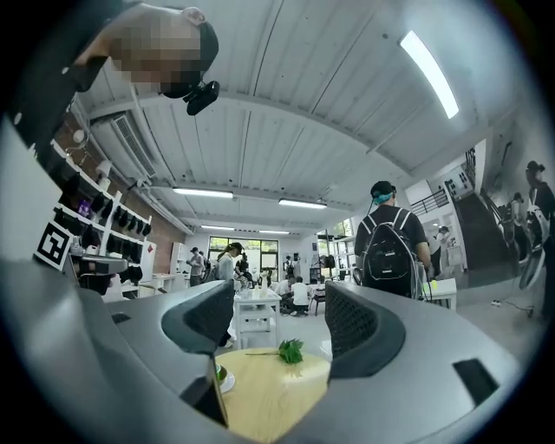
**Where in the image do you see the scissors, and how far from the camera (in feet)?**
no scissors visible

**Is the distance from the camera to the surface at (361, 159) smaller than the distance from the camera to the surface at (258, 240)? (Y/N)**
Y

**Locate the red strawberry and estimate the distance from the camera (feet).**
not in this picture

